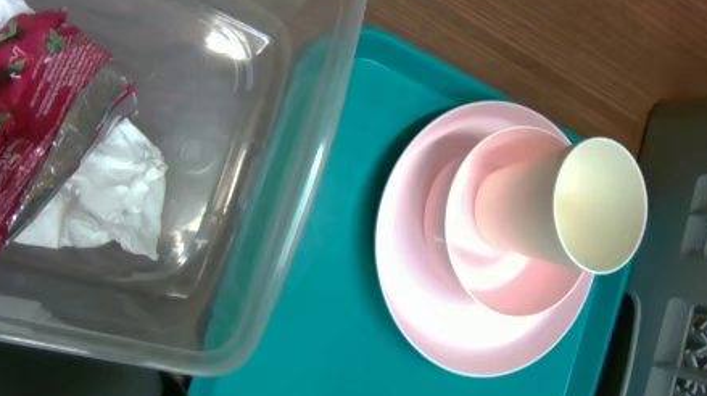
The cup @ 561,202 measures 7 centimeters across.
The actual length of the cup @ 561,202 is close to 10 centimeters.
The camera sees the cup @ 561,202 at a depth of 30 centimeters.
